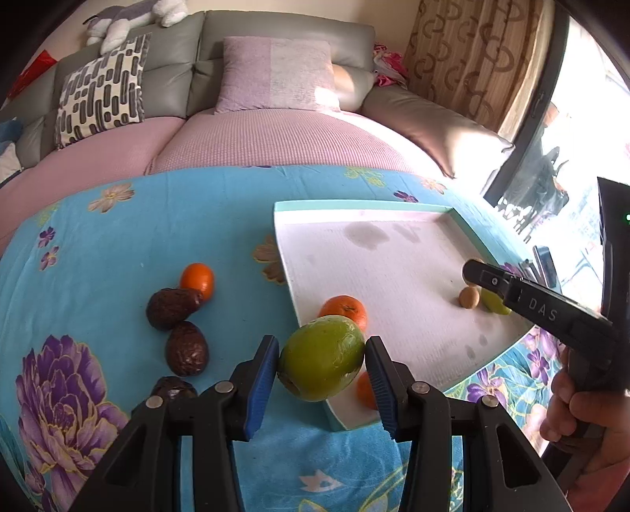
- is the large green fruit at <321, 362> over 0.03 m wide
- yes
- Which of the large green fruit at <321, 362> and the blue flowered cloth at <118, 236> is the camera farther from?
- the blue flowered cloth
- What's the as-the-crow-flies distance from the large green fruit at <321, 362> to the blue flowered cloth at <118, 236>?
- 29.2 cm
